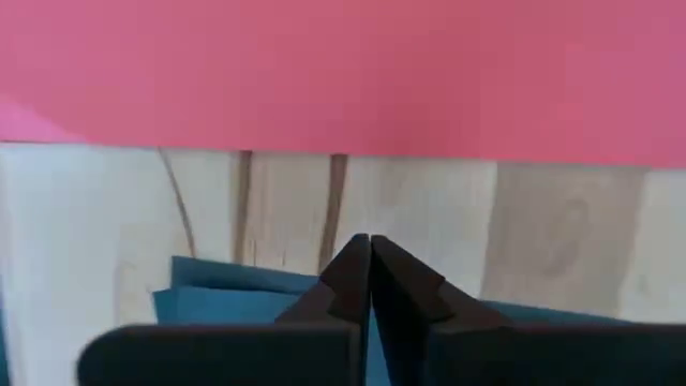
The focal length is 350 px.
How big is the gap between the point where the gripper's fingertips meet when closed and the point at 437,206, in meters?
0.025

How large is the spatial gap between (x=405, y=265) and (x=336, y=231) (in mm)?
41

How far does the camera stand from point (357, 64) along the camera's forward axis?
0.349 feet

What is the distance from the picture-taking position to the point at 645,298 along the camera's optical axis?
4.33 inches

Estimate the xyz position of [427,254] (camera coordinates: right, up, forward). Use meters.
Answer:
(0.028, -0.020, 0.115)

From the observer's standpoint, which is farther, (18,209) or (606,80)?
(18,209)

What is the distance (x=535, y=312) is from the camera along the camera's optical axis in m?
0.114

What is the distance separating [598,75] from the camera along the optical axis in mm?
99

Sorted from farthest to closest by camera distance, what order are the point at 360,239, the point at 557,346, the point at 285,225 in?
1. the point at 285,225
2. the point at 360,239
3. the point at 557,346

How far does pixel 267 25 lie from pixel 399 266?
0.083 meters

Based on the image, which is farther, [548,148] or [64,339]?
[64,339]

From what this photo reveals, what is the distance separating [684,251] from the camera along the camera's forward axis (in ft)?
0.348

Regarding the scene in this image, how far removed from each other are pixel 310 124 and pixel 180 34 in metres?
0.051

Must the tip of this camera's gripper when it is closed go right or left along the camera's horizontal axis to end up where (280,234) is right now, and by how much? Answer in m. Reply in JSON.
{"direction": "left", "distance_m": 0.032}

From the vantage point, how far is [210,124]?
0.377 feet

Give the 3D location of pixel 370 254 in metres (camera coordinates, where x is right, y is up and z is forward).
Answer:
(0.007, -0.015, 0.088)

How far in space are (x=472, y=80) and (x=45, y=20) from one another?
14.0cm

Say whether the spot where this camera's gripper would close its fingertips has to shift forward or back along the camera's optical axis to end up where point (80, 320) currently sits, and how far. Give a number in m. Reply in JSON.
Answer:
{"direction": "forward", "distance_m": 0.026}

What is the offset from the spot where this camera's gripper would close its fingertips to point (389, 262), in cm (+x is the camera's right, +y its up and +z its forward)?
(0.1, 0.2, -2.6)

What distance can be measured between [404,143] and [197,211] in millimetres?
75

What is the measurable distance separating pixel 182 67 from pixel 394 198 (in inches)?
3.20

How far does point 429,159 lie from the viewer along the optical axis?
109 millimetres

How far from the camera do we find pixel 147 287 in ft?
0.424

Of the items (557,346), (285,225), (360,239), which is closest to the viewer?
(557,346)

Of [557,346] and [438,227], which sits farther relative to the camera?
[438,227]

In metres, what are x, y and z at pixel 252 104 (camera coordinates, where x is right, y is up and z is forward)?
(-0.029, 0.029, 0.112)

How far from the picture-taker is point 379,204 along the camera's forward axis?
0.114 meters
